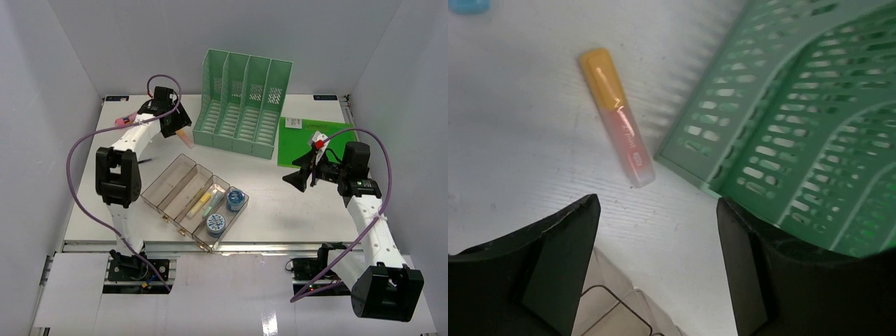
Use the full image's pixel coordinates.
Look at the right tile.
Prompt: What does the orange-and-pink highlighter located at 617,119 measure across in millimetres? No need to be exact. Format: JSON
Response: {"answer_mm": 25}

